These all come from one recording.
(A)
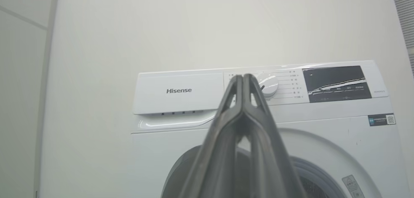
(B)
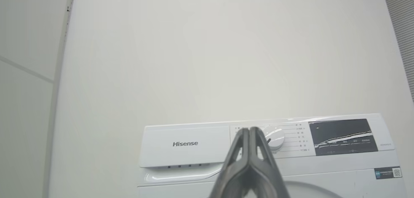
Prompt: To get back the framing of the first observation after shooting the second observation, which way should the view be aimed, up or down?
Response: down

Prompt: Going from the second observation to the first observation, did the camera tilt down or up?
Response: down

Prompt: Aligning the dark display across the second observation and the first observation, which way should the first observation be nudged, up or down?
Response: down

